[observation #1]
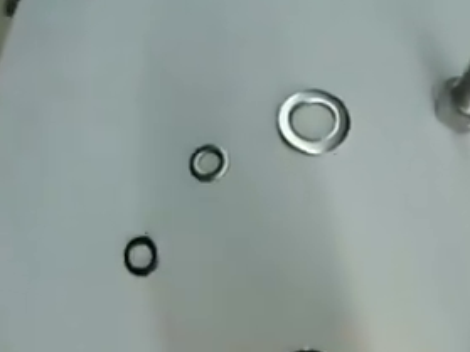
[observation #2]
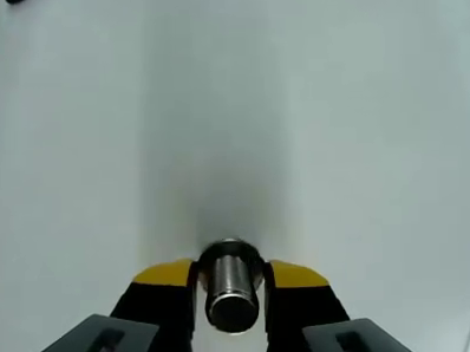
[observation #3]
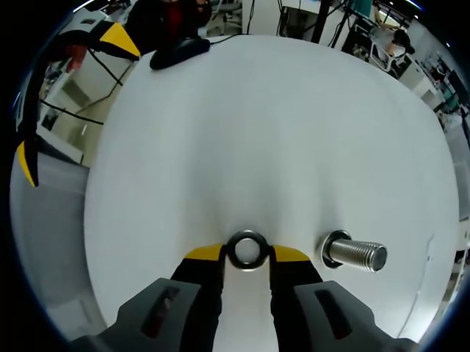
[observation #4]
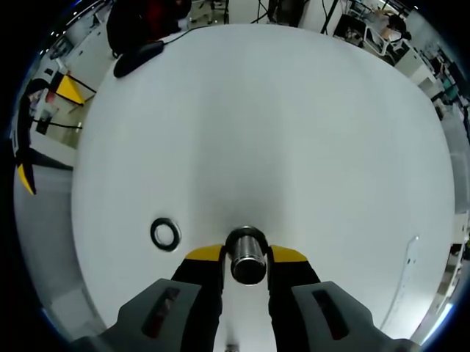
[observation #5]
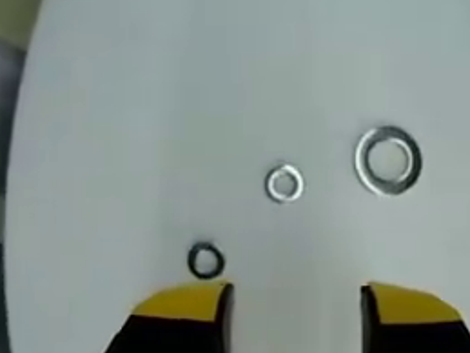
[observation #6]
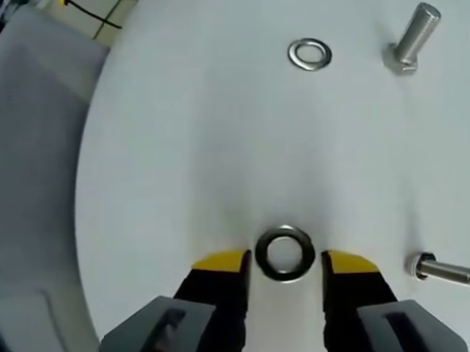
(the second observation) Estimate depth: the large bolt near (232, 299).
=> 78 millimetres.
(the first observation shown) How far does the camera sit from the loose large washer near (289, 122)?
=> 173 millimetres.
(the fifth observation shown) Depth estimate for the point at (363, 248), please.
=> 179 millimetres.
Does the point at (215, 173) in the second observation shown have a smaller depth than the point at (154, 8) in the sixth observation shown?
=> Yes.
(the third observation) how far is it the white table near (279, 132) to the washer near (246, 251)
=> 117 millimetres.
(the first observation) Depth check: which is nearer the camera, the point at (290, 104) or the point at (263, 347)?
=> The point at (263, 347).
